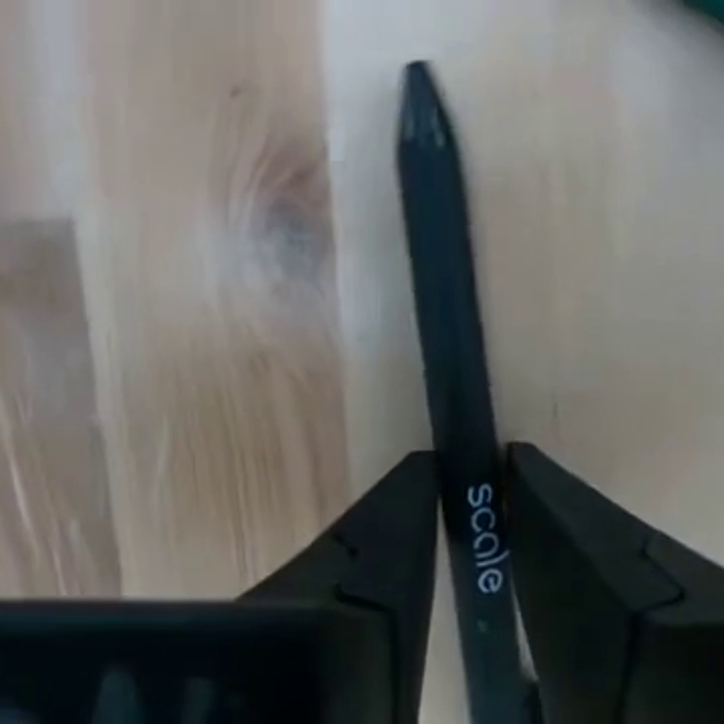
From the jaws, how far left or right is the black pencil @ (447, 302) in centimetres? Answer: Left 0.6 cm
